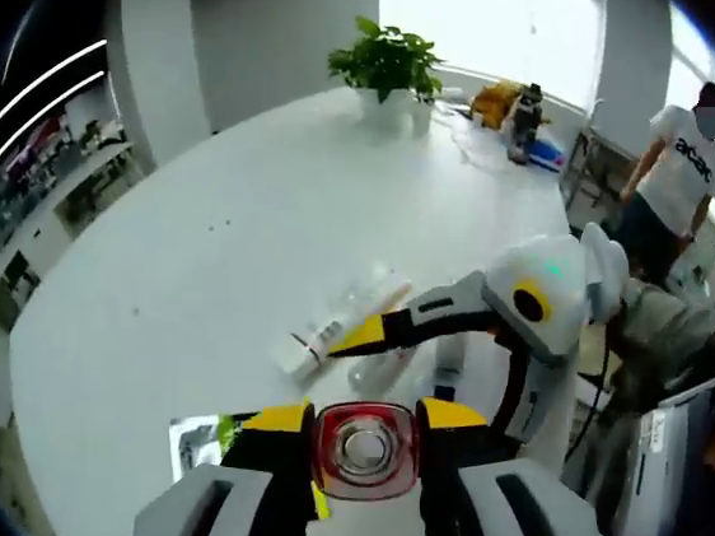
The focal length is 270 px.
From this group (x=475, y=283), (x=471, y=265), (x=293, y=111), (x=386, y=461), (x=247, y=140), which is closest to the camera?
(x=386, y=461)

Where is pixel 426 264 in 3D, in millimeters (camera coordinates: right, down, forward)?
(97, -6, 370)

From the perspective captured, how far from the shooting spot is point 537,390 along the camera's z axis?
13.9 centimetres

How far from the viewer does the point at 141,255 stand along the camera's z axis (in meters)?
0.404

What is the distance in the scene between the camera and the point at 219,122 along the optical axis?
3.084m

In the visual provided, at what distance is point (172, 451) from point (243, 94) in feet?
11.872

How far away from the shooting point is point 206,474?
0.050 metres

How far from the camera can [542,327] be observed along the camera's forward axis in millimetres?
129

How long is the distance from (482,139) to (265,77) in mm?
2790

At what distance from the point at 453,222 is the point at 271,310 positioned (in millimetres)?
322

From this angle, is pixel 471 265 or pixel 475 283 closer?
pixel 475 283

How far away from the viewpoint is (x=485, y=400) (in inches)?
9.25

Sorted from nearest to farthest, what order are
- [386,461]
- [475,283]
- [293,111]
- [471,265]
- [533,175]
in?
[386,461] < [475,283] < [471,265] < [533,175] < [293,111]

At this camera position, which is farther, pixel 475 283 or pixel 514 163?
pixel 514 163

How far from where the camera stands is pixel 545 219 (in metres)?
0.458

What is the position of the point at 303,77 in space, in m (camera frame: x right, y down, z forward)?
(-0.556, -1.976, 2.247)

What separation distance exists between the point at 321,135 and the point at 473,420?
2.690ft

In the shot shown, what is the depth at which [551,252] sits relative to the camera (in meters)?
0.119

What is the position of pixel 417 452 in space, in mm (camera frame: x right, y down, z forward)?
(20, 61, 74)

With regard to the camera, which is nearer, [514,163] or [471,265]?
[471,265]

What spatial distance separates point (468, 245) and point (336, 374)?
0.914ft

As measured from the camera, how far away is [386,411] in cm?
8.2
